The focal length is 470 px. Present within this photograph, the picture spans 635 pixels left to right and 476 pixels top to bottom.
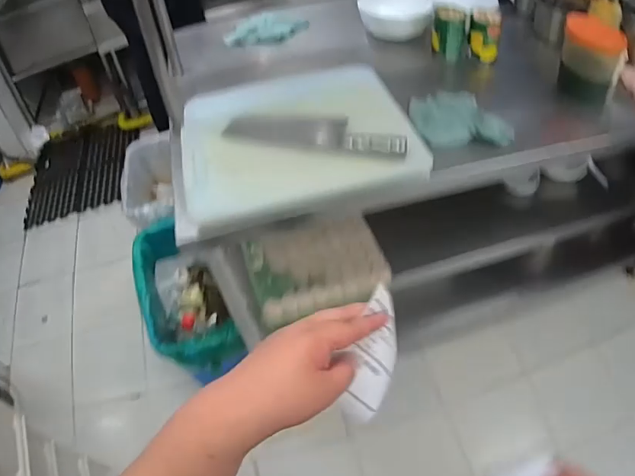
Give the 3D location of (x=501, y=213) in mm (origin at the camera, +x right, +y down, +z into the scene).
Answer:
(504, -69, 1221)

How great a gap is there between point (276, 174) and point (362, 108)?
0.703 ft

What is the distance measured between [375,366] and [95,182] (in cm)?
196.8

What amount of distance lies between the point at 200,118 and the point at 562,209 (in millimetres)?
1023

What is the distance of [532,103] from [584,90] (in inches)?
6.35

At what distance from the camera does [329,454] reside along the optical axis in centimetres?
123.2

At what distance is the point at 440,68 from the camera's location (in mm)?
998

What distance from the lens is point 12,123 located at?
1860mm

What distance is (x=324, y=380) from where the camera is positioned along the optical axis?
33.7 centimetres

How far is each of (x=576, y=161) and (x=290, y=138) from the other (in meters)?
0.847

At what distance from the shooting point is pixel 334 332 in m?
0.358

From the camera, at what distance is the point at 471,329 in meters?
1.378

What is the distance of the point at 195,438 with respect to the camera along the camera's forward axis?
1.015 feet

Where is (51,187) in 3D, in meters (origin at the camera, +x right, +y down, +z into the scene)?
(-1.292, -0.253, 2.012)

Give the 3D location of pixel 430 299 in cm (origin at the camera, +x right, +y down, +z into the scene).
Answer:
(34.7, 18.9, 141.0)

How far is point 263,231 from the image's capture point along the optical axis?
1084 mm

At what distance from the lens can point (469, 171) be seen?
755 mm
